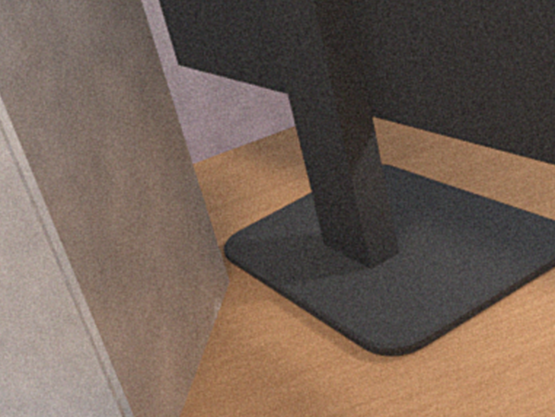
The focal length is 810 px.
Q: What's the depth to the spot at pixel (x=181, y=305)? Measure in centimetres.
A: 52.9
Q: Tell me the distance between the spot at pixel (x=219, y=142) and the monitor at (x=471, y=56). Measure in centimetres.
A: 158.7
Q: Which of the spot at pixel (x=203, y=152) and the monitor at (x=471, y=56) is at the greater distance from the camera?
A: spot at pixel (x=203, y=152)
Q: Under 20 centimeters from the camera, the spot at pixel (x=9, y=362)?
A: no
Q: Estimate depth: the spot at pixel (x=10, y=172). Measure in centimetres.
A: 36.8
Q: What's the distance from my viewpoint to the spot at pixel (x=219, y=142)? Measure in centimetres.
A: 201.6
